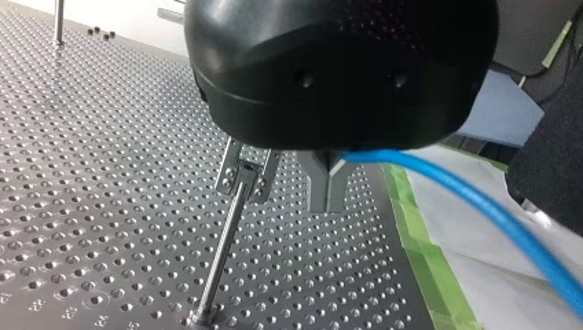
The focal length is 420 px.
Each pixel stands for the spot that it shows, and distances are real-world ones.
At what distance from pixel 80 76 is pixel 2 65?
0.304 ft

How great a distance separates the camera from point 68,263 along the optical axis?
298 millimetres

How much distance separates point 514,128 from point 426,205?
21.75 inches

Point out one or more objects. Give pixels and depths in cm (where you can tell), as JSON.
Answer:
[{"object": "thin post", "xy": [224, 253], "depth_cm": 26.8}, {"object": "blue cable", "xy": [495, 212]}, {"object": "metal clip", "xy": [245, 176], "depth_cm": 24.2}]

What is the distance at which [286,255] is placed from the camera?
0.383 metres

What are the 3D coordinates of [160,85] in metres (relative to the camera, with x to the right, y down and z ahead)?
(-0.214, -0.145, 0.658)

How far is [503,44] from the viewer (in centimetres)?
130.0

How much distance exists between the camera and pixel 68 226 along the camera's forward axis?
1.079 ft

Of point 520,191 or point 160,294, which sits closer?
point 160,294

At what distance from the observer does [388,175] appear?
2.079 feet

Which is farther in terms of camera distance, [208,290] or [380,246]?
[380,246]

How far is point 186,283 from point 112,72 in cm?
45.6

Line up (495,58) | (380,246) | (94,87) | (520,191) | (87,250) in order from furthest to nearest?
(495,58), (520,191), (94,87), (380,246), (87,250)

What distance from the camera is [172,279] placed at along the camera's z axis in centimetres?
31.4

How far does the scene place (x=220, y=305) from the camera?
0.309 metres

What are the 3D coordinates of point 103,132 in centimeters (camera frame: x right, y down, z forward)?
(-21.8, -5.1, 47.5)

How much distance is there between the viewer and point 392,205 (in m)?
0.546

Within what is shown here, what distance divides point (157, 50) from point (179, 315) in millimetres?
660
